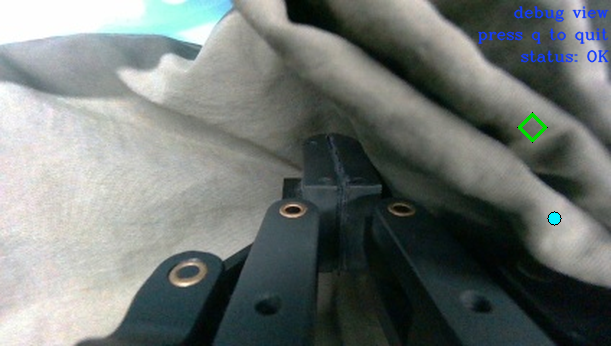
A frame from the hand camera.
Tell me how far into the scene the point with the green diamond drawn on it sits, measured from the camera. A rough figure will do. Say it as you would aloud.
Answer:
Six centimetres.
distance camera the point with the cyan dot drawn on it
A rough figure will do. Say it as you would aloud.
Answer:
Six centimetres.
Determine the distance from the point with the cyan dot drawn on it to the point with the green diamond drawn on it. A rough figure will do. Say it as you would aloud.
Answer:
Two centimetres.
